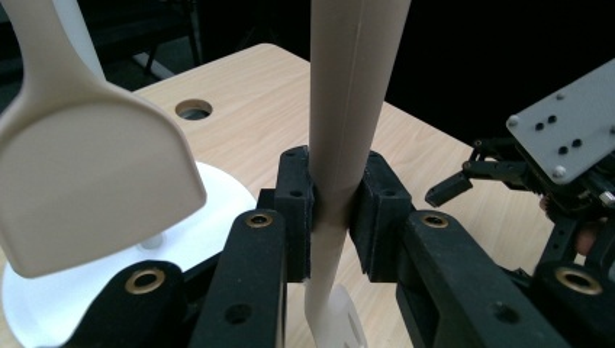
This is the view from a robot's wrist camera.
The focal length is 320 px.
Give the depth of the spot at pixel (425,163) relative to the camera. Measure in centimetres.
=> 44.5
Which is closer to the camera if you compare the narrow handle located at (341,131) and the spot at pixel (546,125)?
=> narrow handle located at (341,131)
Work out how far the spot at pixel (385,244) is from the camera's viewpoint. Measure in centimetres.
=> 8.5
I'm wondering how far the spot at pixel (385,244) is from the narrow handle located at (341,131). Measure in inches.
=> 1.3
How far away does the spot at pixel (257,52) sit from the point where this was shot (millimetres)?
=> 585
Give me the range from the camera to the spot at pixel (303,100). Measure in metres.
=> 0.500
